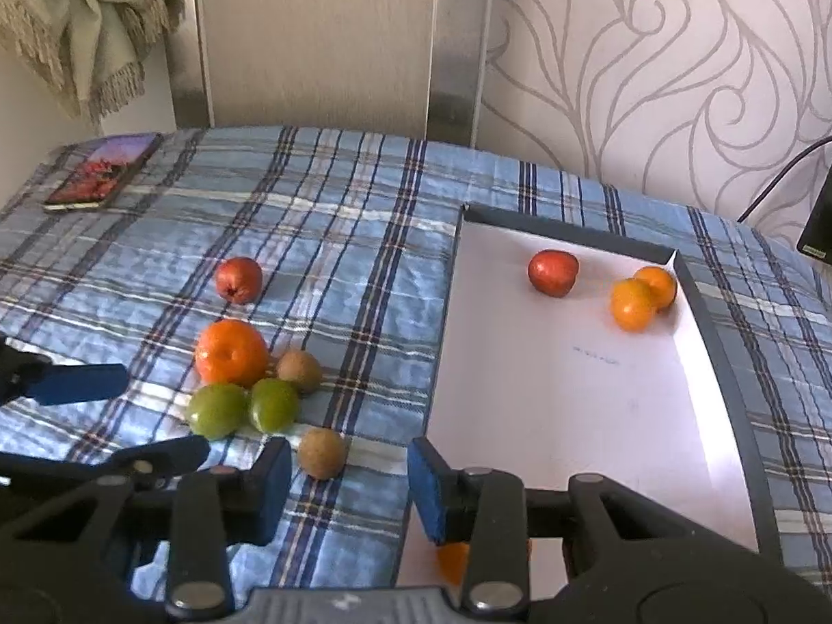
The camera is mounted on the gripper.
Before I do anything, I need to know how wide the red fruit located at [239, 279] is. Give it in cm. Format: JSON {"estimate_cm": 3.0}
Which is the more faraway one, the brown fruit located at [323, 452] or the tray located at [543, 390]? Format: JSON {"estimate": "tray"}
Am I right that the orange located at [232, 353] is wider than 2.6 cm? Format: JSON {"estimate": true}
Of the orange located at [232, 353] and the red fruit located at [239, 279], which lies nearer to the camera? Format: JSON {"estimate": "orange"}
